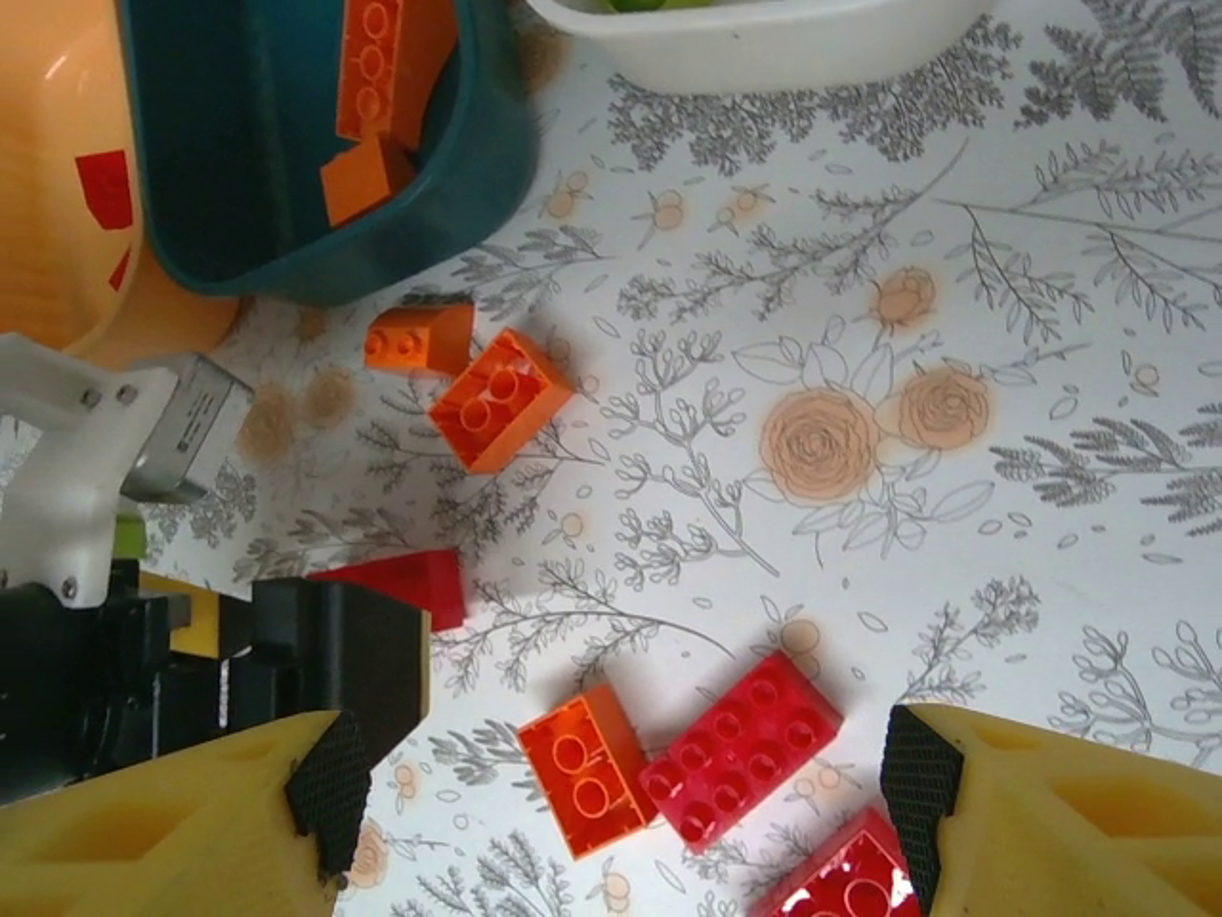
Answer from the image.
Operator: If the arm on the image's right takes whichever of the two is further right, which does it take, the small orange plastic brick near (583, 749) or the red plastic brick near (774, 721)?
Robot: the red plastic brick
Operator: If you tore the picture into two strips with a vertical tear separating the small orange plastic brick near (583, 749) from the red plastic brick near (774, 721), which strip would the red plastic brick near (774, 721) be on, the left or right strip?
Robot: right
